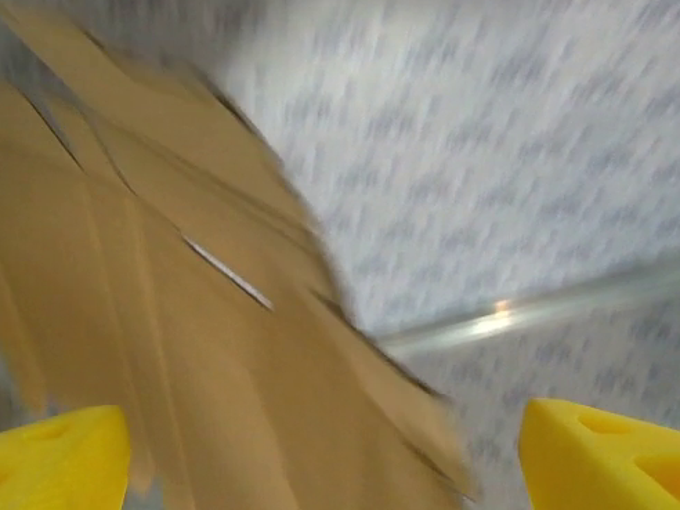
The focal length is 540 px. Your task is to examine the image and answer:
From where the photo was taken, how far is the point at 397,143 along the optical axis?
22.79 inches

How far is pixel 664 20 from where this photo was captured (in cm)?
47.7

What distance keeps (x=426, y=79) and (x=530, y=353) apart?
0.49 metres

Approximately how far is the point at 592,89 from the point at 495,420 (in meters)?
0.48

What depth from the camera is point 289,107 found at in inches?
20.81

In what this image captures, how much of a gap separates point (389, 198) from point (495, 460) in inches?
16.02

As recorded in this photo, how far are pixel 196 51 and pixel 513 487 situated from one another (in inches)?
26.39

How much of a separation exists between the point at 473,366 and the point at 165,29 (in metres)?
0.65

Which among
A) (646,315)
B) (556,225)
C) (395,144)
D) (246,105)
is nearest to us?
(246,105)

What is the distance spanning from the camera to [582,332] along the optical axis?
0.81 m

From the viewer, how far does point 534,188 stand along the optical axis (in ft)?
2.14

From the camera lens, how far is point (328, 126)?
0.55 metres

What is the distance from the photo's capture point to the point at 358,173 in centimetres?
61.2

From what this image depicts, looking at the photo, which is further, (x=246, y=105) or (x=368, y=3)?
(x=246, y=105)

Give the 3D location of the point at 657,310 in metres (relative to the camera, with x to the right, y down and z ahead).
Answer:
(0.443, 0.077, 0.778)

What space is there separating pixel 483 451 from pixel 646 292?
0.33 metres

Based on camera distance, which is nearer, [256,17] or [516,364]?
[256,17]

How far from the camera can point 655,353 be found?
756mm

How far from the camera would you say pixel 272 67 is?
49.0 centimetres

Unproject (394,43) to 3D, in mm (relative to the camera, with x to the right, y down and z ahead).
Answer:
(49, -189, 479)

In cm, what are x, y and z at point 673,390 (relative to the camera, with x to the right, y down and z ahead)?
(43.5, 17.6, 73.2)

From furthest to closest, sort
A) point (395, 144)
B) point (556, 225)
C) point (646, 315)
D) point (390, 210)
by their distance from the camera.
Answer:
point (646, 315) → point (556, 225) → point (390, 210) → point (395, 144)

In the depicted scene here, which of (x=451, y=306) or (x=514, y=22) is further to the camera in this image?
(x=451, y=306)
